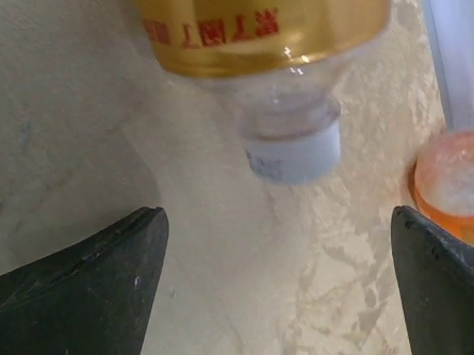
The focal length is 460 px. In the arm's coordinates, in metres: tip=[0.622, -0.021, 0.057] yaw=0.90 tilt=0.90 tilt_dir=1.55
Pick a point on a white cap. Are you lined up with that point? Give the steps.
White cap: pixel (292, 160)
Spot straight below the gripper: (214, 180)
Offset right in the picture ≈ -0.004 m
Offset up in the picture ≈ 0.023 m
Picture right, in the arm's axes = (cos(yaw), sin(yaw)) = (cos(0.90), sin(0.90)) = (0.622, 0.783)
Picture up, in the arm's axes = (-sin(yaw), cos(yaw)) = (-0.783, 0.622)
Move = offset right * picture right + offset up * picture up = -0.004 * (0.622, 0.783) + 0.023 * (-0.783, 0.622) = (-0.020, 0.011) m
New position = tip + move = (0.622, -0.021) + (-0.020, 0.011) = (0.602, -0.010) m
Length of the move = sqrt((-0.020)^2 + 0.011^2) = 0.023 m
Lined up (within 0.02 m)? 0.023 >= 0.02, so no
